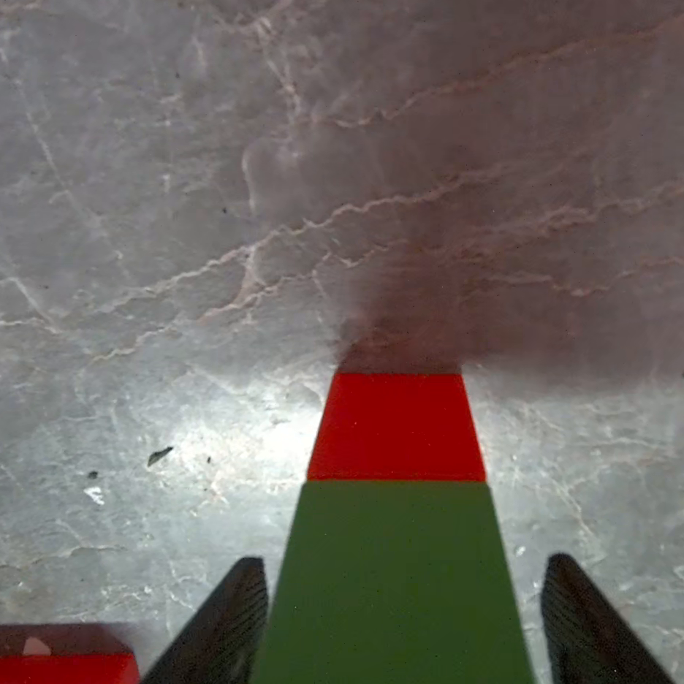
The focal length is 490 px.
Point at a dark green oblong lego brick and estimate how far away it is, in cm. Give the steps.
Pixel: (394, 669)
Opposite edges: (269, 619), (519, 619)
Apparent size = 519 - 269 = 250 px
Real size ≈ 3.4 cm
Depth = focal length * real size / apparent size = 490 * 3.4 / 250 = 6.7 cm
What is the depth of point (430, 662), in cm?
6.2
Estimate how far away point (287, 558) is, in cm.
7.4
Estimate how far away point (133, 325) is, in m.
0.118
